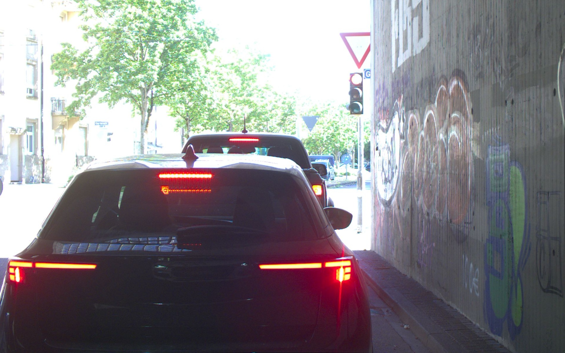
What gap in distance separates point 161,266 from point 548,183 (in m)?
3.28

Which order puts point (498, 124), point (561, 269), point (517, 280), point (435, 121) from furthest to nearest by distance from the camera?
point (435, 121) > point (498, 124) > point (517, 280) > point (561, 269)

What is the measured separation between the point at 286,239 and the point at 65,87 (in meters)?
59.7

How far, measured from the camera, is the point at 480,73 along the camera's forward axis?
866 cm

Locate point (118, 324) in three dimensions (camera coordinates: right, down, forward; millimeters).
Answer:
(-706, 654, 4384)

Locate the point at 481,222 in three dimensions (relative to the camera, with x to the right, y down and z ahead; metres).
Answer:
(1.74, 0.42, 8.73)

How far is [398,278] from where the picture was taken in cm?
1165

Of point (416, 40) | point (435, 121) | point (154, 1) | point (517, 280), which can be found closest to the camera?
point (517, 280)

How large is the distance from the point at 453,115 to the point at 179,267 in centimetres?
607

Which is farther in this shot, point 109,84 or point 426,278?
point 109,84

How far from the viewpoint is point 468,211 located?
9093 millimetres

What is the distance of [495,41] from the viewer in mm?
8003

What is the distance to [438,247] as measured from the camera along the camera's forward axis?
35.3 feet

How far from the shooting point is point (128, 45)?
53.6m

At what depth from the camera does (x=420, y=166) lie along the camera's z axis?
1185cm

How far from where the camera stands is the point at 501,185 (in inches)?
309

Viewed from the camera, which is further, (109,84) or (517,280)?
(109,84)

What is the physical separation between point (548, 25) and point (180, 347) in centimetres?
355

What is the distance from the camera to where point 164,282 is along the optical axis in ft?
14.0

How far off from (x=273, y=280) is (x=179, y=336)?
1.55 ft

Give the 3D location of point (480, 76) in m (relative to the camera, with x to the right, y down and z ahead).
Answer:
(1.71, -0.82, 8.62)

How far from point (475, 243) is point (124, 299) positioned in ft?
16.6

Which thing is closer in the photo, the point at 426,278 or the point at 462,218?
the point at 462,218
